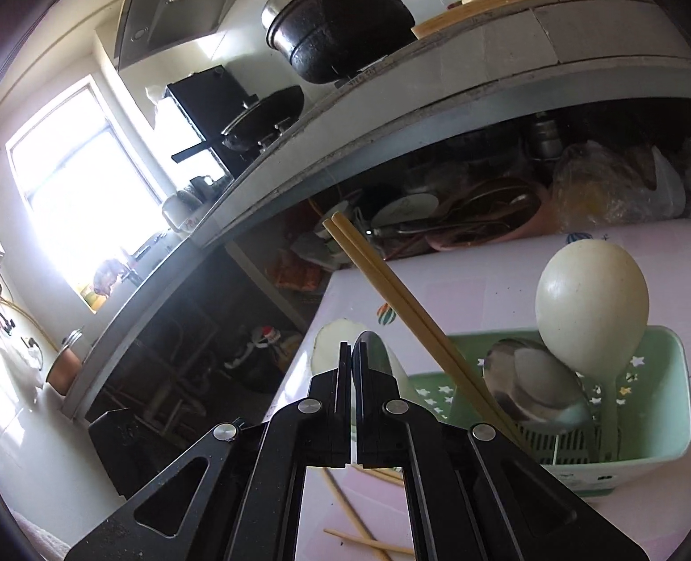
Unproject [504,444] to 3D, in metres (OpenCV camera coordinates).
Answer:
(0.043, 0.045, 0.056)

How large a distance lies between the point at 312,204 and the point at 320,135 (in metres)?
0.728

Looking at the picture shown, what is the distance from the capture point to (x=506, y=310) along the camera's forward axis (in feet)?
0.905

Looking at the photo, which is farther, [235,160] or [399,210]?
[235,160]

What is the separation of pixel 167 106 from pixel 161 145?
36.2 cm

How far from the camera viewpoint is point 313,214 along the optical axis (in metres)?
1.052

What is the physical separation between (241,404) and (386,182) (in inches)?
49.29

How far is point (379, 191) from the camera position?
1.005 meters

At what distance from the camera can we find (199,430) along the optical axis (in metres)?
1.276

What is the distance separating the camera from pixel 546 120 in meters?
0.442

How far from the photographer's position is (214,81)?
2.857 ft

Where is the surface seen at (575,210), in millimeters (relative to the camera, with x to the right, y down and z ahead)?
(347, -109, 298)

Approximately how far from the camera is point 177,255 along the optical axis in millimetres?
931

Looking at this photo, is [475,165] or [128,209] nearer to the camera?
[475,165]

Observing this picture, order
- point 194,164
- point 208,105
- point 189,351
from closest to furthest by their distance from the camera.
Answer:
point 208,105 → point 189,351 → point 194,164

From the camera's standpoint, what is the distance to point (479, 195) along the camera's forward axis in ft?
1.729

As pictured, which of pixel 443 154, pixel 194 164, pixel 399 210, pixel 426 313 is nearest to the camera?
pixel 426 313

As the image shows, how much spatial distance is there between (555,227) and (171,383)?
1608 mm

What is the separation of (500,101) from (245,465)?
341mm

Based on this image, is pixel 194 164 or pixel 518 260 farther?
pixel 194 164

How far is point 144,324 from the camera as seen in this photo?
849mm

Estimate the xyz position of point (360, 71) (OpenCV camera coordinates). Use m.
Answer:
(0.022, -0.383, 0.394)

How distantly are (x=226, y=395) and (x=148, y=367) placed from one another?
457 mm
